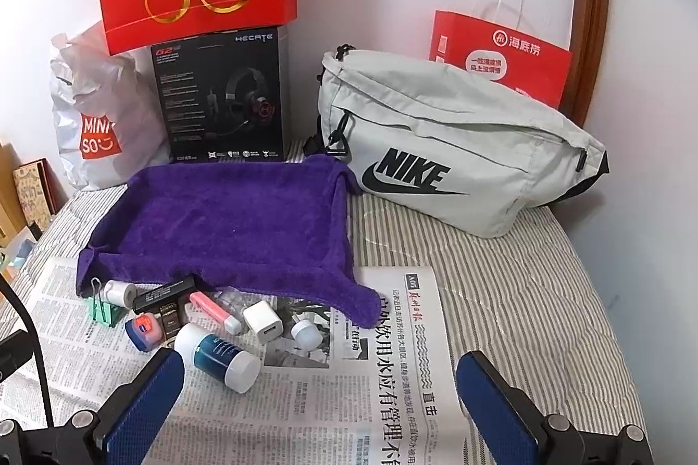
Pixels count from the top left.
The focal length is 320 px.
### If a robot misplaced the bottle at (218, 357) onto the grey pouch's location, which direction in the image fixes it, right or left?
left

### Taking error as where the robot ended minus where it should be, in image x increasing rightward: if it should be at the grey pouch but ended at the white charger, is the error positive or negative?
negative

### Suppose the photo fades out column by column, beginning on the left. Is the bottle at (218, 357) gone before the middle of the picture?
yes

